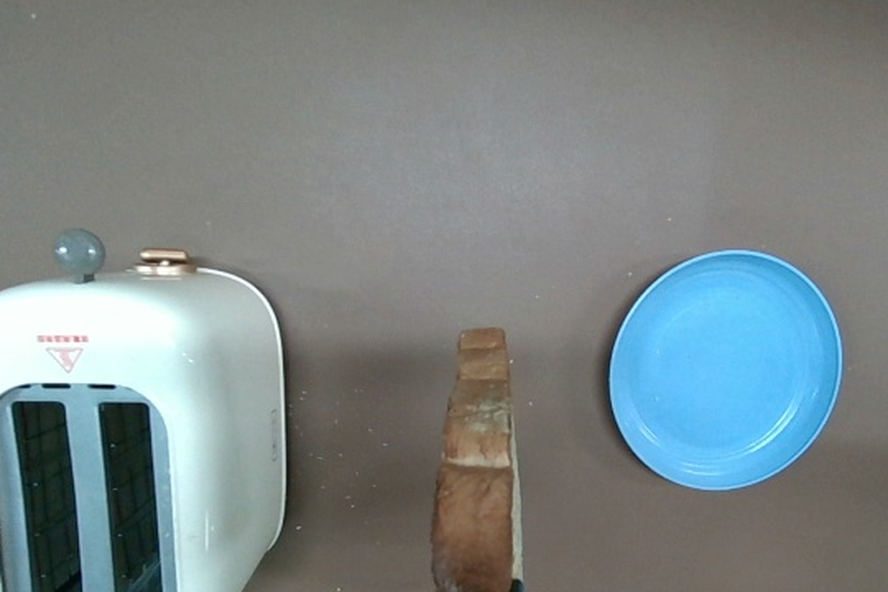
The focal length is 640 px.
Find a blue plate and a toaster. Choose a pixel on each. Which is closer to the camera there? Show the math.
Blue plate: at (727, 357), depth ≈ 53.2 cm
Toaster: at (138, 439), depth ≈ 36.5 cm
Depths: 36.5 < 53.2
Closer: toaster
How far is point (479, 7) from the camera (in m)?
0.47
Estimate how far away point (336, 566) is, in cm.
53.3
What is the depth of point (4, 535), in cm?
33.8
